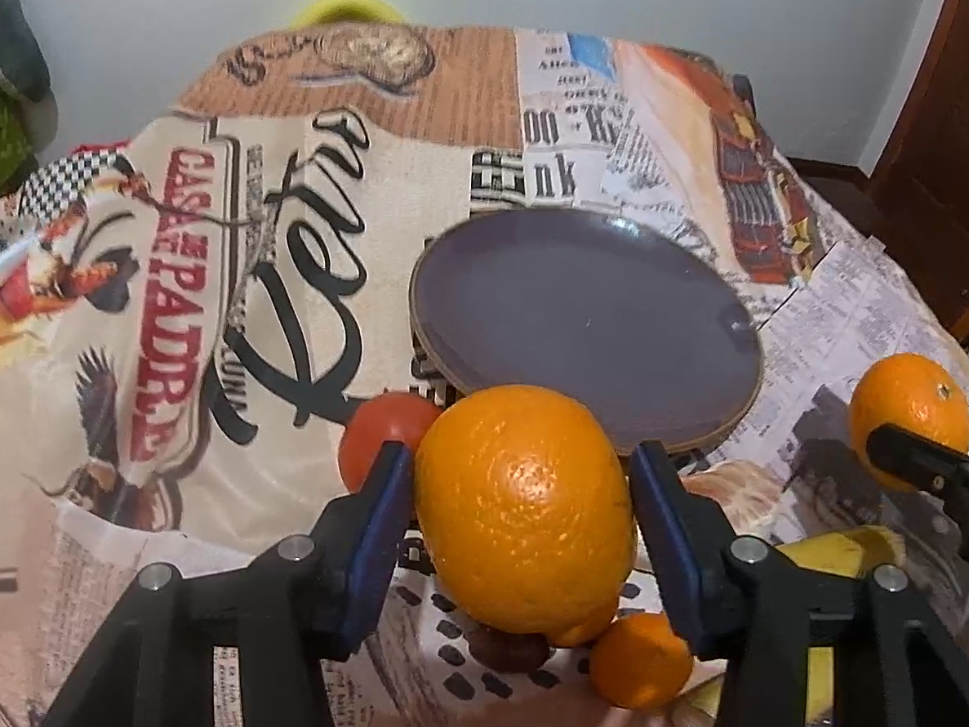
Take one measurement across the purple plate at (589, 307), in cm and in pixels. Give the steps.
True size ≈ 19.1 cm
Edges: (421, 257), (757, 388)
Apparent size = √((757 - 421)² + (388 - 257)²) = 361 px
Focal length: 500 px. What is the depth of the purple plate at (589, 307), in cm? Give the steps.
Depth = focal length × true size / apparent size = 500 × 19.1 / 361 = 26.5 cm
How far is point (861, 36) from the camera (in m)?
1.34
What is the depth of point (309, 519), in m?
0.18
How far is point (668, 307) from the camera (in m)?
0.30
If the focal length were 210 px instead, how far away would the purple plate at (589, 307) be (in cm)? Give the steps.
Depth = focal length × true size / apparent size = 210 × 19.1 / 361 = 11.1 cm
